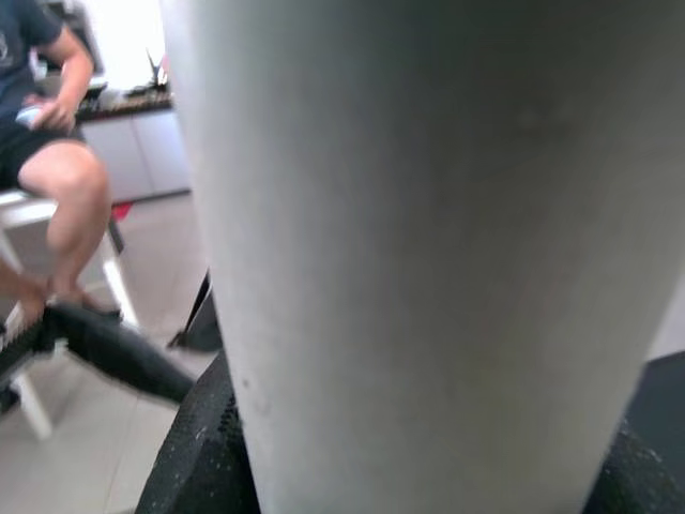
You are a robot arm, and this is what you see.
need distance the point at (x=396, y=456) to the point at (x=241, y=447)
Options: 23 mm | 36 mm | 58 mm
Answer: 23 mm
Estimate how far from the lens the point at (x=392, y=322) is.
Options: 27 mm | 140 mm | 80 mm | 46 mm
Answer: 46 mm
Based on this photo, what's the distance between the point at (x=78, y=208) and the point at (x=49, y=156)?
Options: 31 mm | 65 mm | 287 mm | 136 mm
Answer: 136 mm
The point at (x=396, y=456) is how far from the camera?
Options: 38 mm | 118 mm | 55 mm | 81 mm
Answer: 55 mm
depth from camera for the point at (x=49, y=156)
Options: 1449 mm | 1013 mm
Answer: 1013 mm
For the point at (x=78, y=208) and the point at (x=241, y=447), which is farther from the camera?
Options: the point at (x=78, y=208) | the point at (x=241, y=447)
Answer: the point at (x=78, y=208)
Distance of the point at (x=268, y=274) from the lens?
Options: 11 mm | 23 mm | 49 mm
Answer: 49 mm
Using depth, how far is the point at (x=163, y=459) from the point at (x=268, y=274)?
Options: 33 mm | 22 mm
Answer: 33 mm
